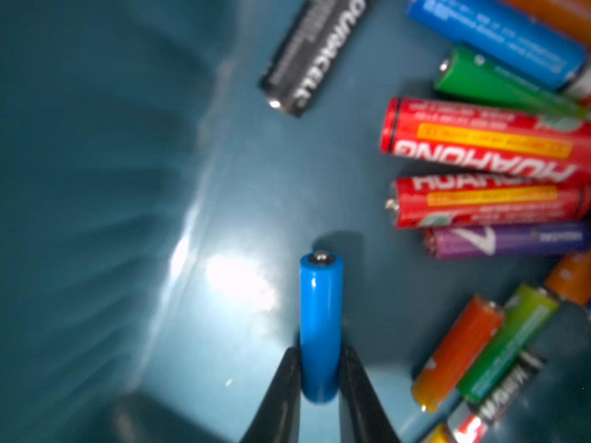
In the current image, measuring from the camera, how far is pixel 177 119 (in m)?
0.073

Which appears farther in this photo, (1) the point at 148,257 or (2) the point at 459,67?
(1) the point at 148,257

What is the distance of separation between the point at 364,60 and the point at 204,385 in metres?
0.127

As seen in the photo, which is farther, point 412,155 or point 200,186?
point 200,186

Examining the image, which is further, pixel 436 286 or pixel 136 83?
pixel 436 286

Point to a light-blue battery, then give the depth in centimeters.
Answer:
(321, 307), 7.7 centimeters

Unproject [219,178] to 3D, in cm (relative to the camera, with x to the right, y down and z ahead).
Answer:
(-2.4, -1.3, 8.2)

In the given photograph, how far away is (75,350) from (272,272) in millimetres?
63

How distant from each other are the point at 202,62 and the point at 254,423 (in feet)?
0.292

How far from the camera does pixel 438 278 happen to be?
7.9 centimetres

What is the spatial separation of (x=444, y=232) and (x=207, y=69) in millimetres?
80

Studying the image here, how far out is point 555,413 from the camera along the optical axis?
0.234 ft

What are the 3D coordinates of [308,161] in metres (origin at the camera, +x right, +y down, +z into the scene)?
(0.005, -0.017, 0.077)

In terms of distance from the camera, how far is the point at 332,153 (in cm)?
7.5

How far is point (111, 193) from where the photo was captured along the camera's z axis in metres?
0.067

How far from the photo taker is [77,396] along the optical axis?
93 millimetres

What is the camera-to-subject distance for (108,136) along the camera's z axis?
5.9cm

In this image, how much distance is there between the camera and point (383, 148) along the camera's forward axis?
0.065 meters
